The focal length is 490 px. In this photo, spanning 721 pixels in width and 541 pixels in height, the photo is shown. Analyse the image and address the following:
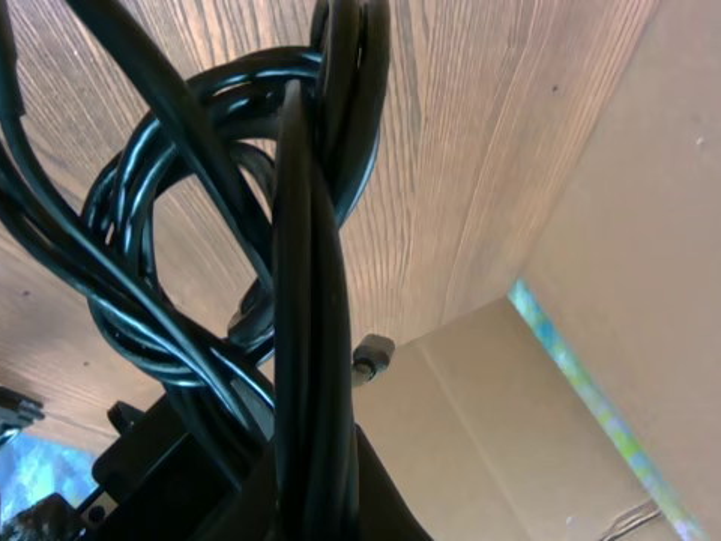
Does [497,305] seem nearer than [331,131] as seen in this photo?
No

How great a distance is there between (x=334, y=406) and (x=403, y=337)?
0.891 m

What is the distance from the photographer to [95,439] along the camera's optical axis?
68.8cm

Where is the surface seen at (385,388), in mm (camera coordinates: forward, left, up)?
(953, -47, -229)

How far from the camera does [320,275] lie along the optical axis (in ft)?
0.245

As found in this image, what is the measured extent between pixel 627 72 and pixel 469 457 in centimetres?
65.8

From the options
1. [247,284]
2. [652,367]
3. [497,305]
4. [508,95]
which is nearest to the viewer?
[508,95]

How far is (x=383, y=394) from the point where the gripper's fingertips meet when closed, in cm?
87.9

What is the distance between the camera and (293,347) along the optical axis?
7.0 cm

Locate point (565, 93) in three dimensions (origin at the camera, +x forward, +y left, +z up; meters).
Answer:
(0.535, -0.218, 0.189)

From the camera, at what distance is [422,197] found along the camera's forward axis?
57.0cm

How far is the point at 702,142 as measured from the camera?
0.511m

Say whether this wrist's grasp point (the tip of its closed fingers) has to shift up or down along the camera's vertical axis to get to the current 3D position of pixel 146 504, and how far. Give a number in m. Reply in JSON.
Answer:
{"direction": "down", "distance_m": 0.058}

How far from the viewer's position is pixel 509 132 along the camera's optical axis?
1.794 feet

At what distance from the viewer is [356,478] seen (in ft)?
0.223

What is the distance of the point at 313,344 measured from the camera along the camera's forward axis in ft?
0.233

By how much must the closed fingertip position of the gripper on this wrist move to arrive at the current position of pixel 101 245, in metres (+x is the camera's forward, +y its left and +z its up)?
(0.018, 0.055, 0.040)

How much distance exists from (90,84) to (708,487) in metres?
0.917

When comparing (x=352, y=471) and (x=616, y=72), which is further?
(x=616, y=72)

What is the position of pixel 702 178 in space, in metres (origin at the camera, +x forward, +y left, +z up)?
(0.529, -0.355, 0.096)

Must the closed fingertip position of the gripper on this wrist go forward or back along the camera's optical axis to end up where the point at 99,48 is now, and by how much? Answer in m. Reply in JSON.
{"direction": "forward", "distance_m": 0.176}

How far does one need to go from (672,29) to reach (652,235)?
0.242m

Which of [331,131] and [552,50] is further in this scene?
[552,50]

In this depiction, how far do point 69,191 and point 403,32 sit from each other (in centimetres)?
27.0

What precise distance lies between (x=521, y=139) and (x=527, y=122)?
0.025 meters

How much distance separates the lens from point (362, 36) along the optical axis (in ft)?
0.304

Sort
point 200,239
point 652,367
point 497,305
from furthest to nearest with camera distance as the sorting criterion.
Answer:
point 497,305 → point 652,367 → point 200,239
